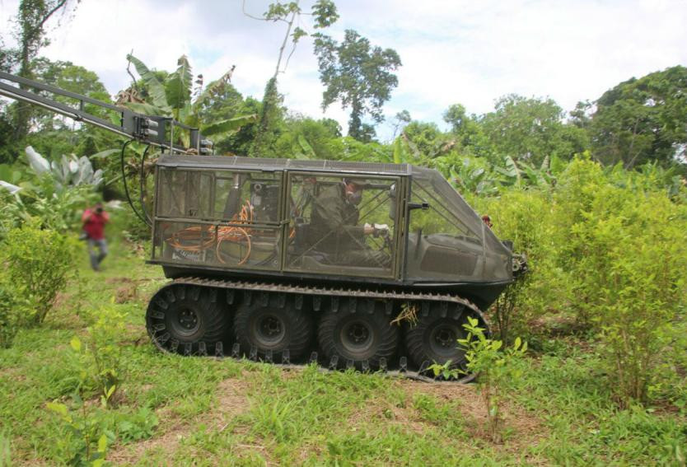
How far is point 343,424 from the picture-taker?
14.8 ft

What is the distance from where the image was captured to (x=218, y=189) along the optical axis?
221 inches

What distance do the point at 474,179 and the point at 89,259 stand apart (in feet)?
50.5

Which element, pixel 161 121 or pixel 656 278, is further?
pixel 656 278

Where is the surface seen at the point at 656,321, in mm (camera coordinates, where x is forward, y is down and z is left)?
(4602, 768, -2732)

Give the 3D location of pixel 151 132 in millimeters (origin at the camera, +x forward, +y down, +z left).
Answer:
(1196, -230, 436)

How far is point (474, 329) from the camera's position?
4336 millimetres

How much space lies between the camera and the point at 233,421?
4402mm

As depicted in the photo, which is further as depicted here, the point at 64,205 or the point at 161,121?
the point at 161,121

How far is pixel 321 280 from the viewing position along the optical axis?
5824 millimetres

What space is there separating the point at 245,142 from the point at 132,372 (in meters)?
15.7

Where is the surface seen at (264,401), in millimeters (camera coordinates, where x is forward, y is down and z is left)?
(4805, 1529, 723)

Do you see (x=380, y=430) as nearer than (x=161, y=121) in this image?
No

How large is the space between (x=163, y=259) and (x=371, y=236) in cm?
226

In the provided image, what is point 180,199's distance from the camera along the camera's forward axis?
573 cm

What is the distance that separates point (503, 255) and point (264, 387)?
111 inches

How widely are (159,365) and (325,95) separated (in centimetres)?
2939

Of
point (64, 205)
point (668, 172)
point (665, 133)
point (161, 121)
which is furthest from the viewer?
point (665, 133)

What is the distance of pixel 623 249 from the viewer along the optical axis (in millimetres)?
4676

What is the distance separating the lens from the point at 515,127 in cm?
3550

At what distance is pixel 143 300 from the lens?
313 inches

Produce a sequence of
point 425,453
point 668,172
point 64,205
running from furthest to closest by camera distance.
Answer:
point 668,172 > point 425,453 > point 64,205

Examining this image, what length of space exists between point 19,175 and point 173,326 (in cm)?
541
